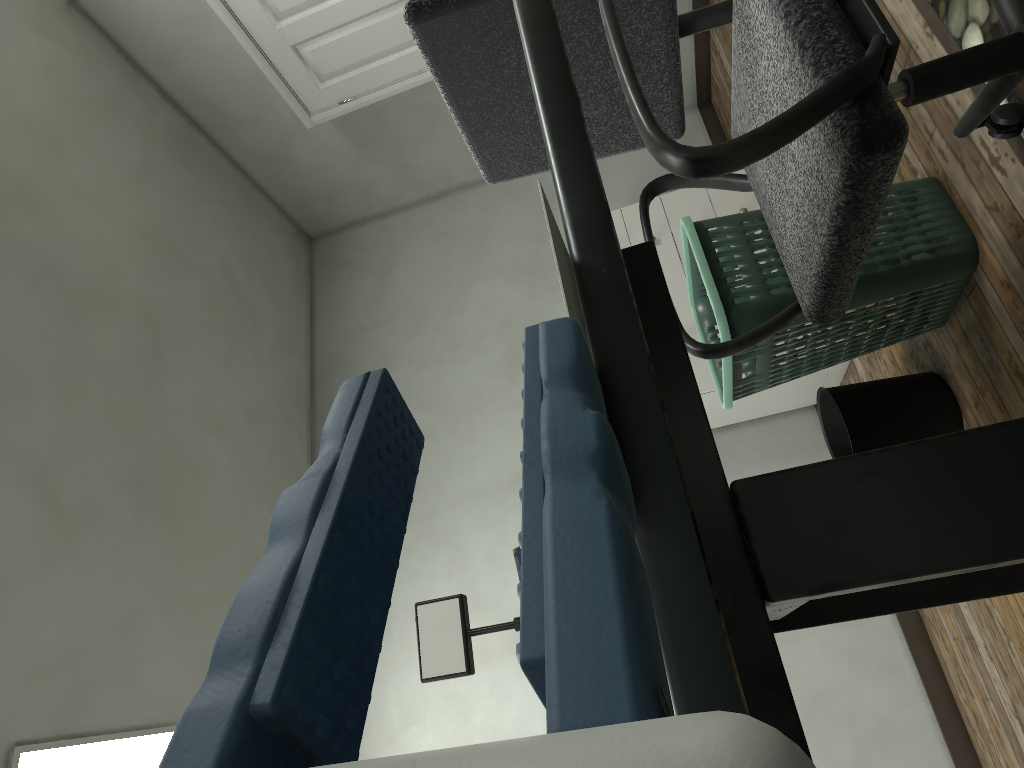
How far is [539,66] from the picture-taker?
298mm

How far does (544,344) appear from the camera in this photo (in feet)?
0.398

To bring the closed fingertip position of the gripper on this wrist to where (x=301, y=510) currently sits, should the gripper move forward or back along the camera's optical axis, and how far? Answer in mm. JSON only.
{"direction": "back", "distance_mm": 33}

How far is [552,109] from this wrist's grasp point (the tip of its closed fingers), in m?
0.190

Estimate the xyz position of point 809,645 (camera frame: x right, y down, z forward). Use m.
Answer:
(1.149, 1.010, 2.417)

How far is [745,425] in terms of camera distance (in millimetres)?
2807

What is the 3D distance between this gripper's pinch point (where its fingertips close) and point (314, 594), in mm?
66

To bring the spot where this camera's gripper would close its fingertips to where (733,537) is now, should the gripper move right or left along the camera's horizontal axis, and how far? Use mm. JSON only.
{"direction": "right", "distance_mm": 140}

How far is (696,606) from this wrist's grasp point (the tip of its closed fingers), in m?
0.092

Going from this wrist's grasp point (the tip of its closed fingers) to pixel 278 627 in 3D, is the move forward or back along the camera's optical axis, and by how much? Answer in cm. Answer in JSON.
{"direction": "back", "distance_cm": 5.0}

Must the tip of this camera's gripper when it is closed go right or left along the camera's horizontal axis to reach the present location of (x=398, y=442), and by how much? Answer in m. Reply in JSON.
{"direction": "left", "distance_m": 0.029}

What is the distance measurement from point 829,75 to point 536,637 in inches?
31.70

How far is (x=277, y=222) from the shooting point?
12.321 ft

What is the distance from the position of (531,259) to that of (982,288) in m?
2.384

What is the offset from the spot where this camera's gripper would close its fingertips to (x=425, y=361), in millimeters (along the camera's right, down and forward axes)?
(-483, -121, 3320)

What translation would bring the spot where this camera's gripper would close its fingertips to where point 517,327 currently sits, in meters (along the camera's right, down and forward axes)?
(0.024, -0.300, 3.226)

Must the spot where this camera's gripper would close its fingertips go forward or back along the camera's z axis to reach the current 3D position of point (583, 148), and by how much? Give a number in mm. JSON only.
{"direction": "forward", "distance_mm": 130}

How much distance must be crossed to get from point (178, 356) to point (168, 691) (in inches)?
51.25

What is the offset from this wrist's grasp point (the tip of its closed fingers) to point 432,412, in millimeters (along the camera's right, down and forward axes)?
(-427, 155, 3182)

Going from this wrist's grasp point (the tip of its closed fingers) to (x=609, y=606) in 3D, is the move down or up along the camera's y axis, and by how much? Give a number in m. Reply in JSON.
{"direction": "down", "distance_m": 0.029}
